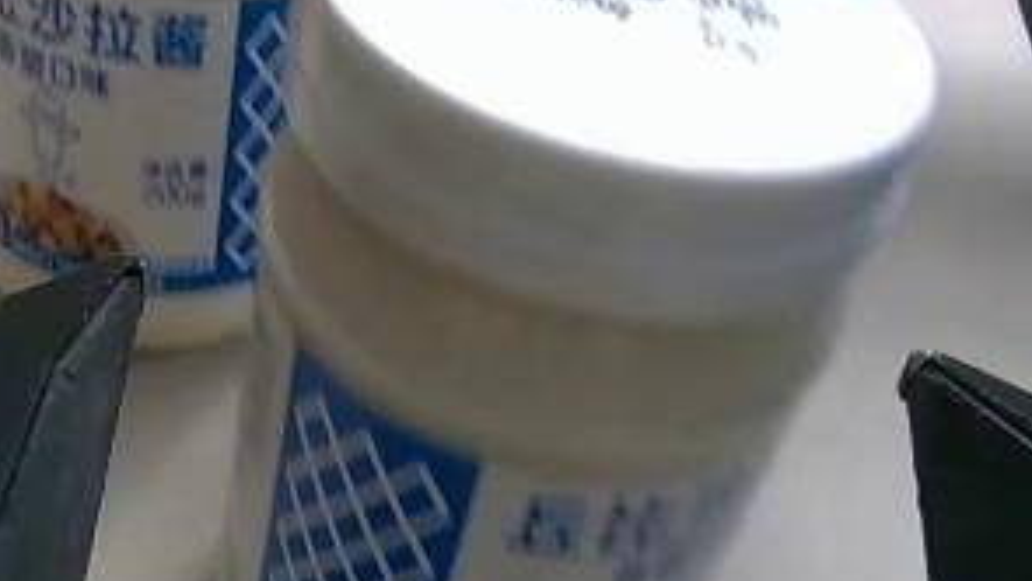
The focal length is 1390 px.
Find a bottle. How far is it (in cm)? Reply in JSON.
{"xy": [610, 113], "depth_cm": 12.1}
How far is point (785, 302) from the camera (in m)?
0.129
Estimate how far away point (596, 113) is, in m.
0.121
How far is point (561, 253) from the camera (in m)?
0.122
